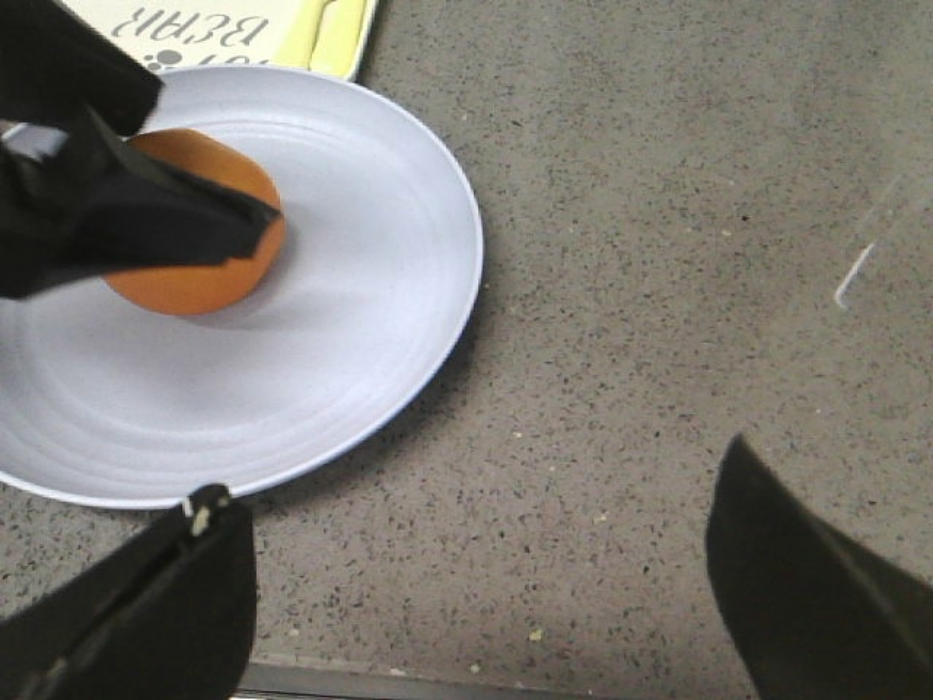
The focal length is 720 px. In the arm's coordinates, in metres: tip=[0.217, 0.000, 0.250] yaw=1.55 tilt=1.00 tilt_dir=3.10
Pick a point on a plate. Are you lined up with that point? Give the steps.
Plate: at (134, 407)
Where the gripper would land if lowered straight down: (470, 698)
Error right in the picture ≈ -0.129 m
Error up in the picture ≈ 0.101 m
Picture right, in the arm's axes = (cos(yaw), sin(yaw)) = (cos(1.55), sin(1.55)) = (0.021, 1.000)
Picture up, in the arm's axes = (-sin(yaw), cos(yaw)) = (-1.000, 0.021)
Move = error right × picture right + error up × picture up = -0.129 × (0.021, 1.000) + 0.101 × (-1.000, 0.021) = (-0.104, -0.127) m
Target = tip + move = (0.217, 0.000) + (-0.104, -0.127) = (0.113, -0.127) m
Length of the move = √((-0.104)² + (-0.127)²) = 0.164 m
Lined up (within 0.02 m)? 0.164 ≥ 0.02, so no
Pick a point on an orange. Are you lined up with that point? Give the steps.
Orange: at (180, 290)
Where the gripper would land if lowered straight down: (470, 698)
Error right in the picture ≈ -0.110 m
Error up in the picture ≈ 0.134 m
Picture right, in the arm's axes = (cos(yaw), sin(yaw)) = (cos(1.55), sin(1.55)) = (0.021, 1.000)
Picture up, in the arm's axes = (-sin(yaw), cos(yaw)) = (-1.000, 0.021)
Move = error right × picture right + error up × picture up = -0.110 × (0.021, 1.000) + 0.134 × (-1.000, 0.021) = (-0.136, -0.107) m
Target = tip + move = (0.217, 0.000) + (-0.136, -0.107) = (0.081, -0.107) m
Length of the move = √((-0.136)² + (-0.107)²) = 0.173 m
Lined up (within 0.02 m)? 0.173 ≥ 0.02, so no
